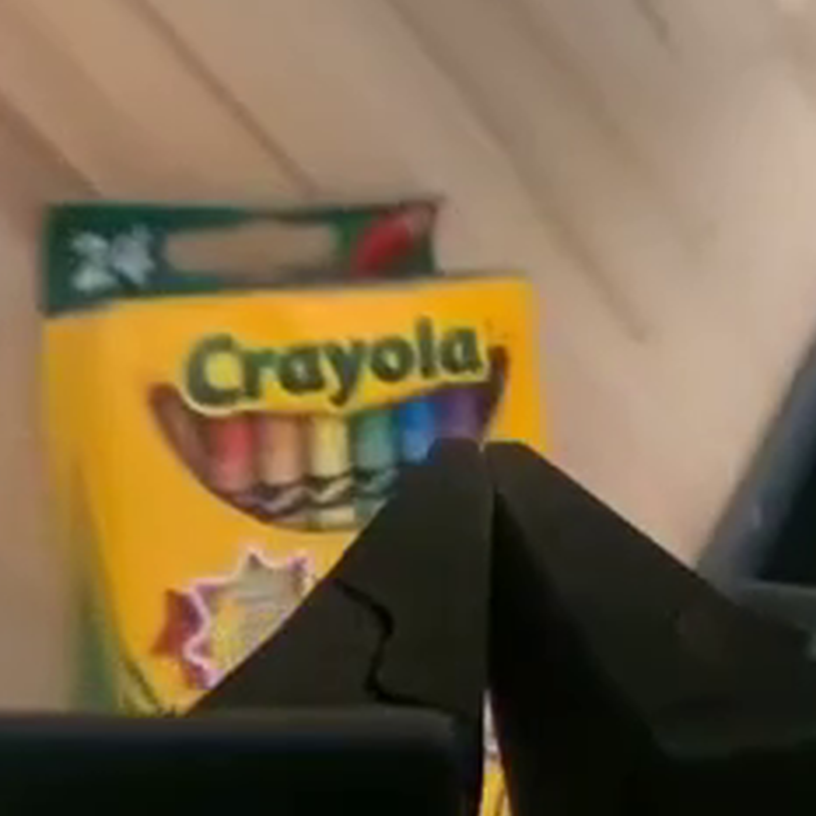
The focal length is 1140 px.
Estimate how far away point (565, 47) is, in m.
0.210
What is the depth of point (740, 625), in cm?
6.9
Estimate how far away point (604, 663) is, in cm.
6.5
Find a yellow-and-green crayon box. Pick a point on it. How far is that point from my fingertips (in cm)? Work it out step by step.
Where the fingertips would meet: pixel (498, 486), depth ≈ 10.9 cm
Yellow-and-green crayon box: pixel (246, 404), depth ≈ 14.3 cm
Ahead = object depth - fingertip depth = 14.3 - 10.9 = 3.4 cm
Right of the fingertips ≈ -2.8 cm
Down from the fingertips ≈ -0.5 cm
Straight-line distance = √(ahead² + right² + down²) = √(3.4² + (-2.8)² + (-0.5)²) = 4.4 cm
